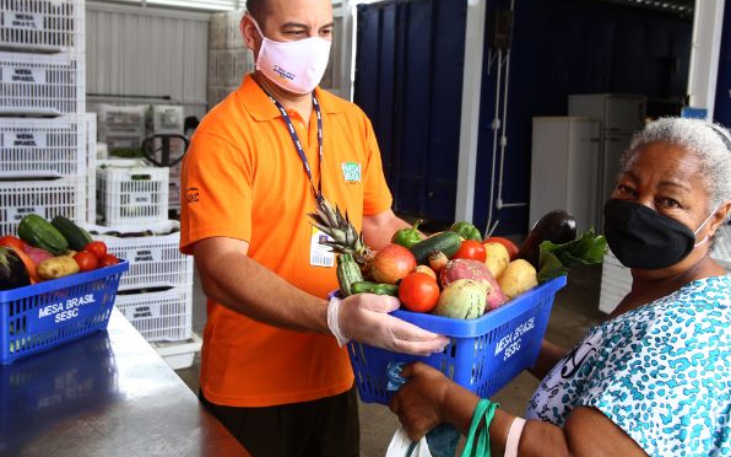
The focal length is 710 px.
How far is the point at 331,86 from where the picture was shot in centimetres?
1130

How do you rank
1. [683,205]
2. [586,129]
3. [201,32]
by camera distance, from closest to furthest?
[683,205], [586,129], [201,32]

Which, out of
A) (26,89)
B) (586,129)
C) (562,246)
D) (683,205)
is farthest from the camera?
(586,129)

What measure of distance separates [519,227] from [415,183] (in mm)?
1558

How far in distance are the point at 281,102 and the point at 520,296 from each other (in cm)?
90

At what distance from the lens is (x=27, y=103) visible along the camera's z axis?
173 inches

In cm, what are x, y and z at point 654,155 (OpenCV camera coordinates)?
(59, -15, 148)

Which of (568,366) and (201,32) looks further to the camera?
(201,32)

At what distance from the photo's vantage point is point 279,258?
1.91 m

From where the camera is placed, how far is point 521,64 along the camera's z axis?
29.2 ft

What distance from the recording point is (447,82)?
30.5ft

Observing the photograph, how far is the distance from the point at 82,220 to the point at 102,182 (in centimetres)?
31

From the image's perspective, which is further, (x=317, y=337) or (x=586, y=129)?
(x=586, y=129)

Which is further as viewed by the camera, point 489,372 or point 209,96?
point 209,96

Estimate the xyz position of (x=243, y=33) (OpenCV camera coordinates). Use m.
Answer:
(-0.35, -0.55, 2.01)

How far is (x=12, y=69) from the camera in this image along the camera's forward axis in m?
4.32

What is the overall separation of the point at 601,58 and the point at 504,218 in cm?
257

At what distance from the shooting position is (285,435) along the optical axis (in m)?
2.01

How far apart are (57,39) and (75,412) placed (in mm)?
3416

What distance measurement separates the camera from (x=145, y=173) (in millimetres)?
4908

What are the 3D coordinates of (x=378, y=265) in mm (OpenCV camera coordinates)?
(27, 80, 1522)

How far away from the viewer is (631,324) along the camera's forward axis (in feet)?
4.45

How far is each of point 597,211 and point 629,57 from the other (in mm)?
2465
